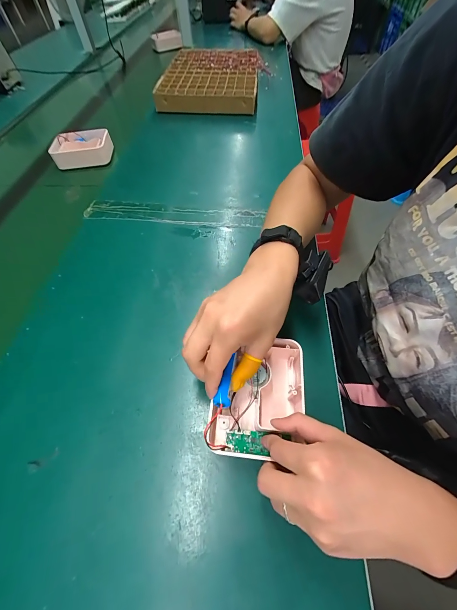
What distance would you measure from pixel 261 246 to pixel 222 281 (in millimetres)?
130

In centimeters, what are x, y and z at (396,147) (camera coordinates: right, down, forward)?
(16.8, -15.8, 25.7)

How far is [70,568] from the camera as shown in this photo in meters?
0.23

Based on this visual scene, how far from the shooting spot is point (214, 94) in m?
0.70

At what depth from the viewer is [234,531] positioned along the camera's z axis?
249mm

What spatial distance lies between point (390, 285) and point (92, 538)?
0.41 m

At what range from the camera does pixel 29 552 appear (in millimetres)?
237

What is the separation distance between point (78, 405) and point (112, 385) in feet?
0.14

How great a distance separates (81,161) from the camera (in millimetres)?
595

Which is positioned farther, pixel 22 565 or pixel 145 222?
pixel 145 222

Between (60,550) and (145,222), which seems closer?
(60,550)

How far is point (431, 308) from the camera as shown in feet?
0.85

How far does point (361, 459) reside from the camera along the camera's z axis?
0.683ft

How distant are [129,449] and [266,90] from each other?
3.223 feet

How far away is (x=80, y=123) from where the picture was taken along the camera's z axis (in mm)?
1075

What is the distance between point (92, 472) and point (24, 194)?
56.6cm

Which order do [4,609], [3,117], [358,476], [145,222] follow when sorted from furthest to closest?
[3,117]
[145,222]
[4,609]
[358,476]

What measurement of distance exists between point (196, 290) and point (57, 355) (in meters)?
0.20

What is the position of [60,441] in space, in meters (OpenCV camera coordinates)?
(-0.186, 0.151, 0.283)

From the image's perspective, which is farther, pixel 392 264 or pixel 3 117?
pixel 3 117

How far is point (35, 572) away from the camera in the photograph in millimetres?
229

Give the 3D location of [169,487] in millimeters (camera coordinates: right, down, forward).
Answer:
(-61, 190, 267)

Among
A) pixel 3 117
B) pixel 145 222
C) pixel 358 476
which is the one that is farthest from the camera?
pixel 3 117
